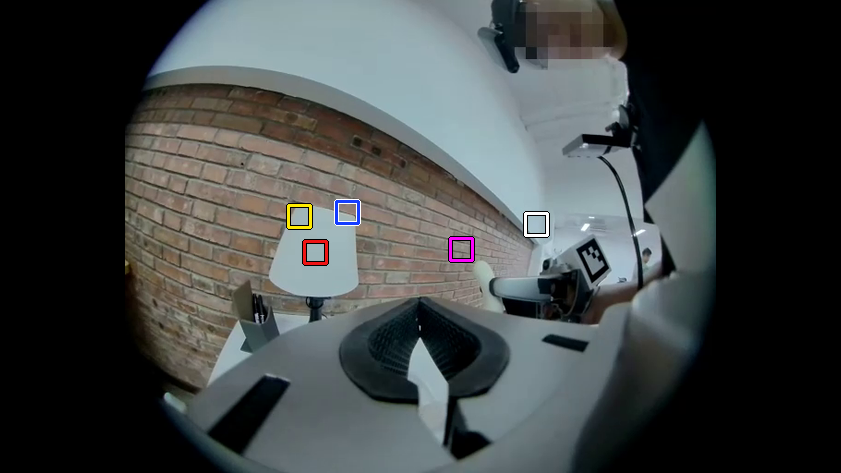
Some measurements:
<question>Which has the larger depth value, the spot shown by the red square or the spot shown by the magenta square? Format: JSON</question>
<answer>{"answer": "spot shown by the magenta square"}</answer>
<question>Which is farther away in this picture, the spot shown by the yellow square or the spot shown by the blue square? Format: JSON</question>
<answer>{"answer": "spot shown by the blue square"}</answer>
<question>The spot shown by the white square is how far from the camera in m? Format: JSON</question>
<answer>{"answer_m": 1.769}</answer>
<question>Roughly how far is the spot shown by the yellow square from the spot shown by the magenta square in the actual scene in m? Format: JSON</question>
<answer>{"answer_m": 0.779}</answer>
